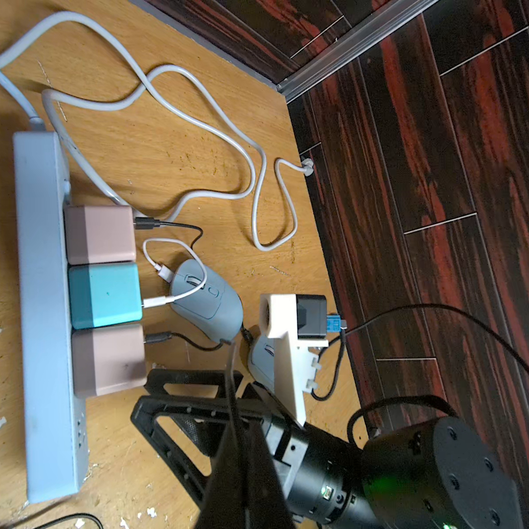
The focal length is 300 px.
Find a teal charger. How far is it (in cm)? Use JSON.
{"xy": [103, 295], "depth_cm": 19.9}
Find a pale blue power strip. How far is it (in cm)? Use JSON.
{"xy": [46, 320], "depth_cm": 18.2}
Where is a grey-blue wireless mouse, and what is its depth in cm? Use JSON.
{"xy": [206, 300], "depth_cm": 31.1}
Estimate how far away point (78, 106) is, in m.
0.28
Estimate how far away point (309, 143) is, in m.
0.65
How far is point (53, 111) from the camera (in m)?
0.24
